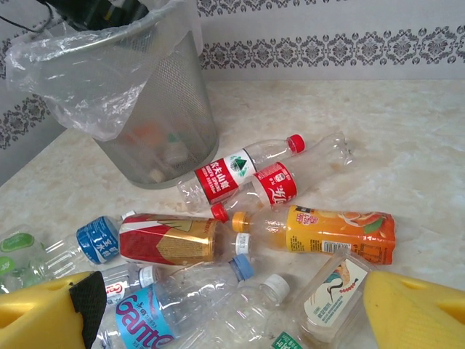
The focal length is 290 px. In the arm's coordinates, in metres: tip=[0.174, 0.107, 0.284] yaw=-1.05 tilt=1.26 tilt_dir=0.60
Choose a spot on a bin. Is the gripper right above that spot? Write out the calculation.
Bin: pixel (160, 123)
Where the gripper would land: below the image
Offset right in the image ≈ -0.147 m
Offset up in the image ≈ 0.339 m
Image right, in the arm's axes = (cos(yaw), sin(yaw)) = (cos(-1.05), sin(-1.05)) = (0.498, -0.867)
Image up, in the arm's axes = (-sin(yaw), cos(yaw)) = (0.867, 0.498)
Move = offset right · image right + offset up · image up = -0.147 · (0.498, -0.867) + 0.339 · (0.867, 0.498) = (0.221, 0.296) m
New position = tip + move = (0.174, 0.107) + (0.221, 0.296) = (0.395, 0.403) m
Length of the move = √(0.221² + 0.296²) = 0.369 m
Lined up (within 0.02 m)? 0.369 ≥ 0.02, so no
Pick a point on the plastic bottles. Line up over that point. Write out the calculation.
Plastic bottles: pixel (170, 240)
Where the gripper would land: below the image
Offset right in the image ≈ -0.134 m
Offset up in the image ≈ 0.171 m
Image right, in the arm's axes = (cos(yaw), sin(yaw)) = (cos(-1.05), sin(-1.05)) = (0.498, -0.867)
Image up, in the arm's axes = (-sin(yaw), cos(yaw)) = (0.867, 0.498)
Move = offset right · image right + offset up · image up = -0.134 · (0.498, -0.867) + 0.171 · (0.867, 0.498) = (0.082, 0.201) m
New position = tip + move = (0.174, 0.107) + (0.082, 0.201) = (0.256, 0.308) m
Length of the move = √(0.082² + 0.201²) = 0.217 m
Lined up already (within 0.02 m)? 0.217 ≥ 0.02, so no
